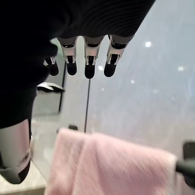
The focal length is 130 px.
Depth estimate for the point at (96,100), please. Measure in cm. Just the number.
42.0

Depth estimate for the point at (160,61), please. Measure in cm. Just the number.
29.3

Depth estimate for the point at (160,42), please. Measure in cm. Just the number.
30.6

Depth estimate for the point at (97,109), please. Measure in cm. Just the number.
40.4

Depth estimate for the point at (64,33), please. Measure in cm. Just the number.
8.3

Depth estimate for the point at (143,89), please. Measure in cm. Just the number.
30.3

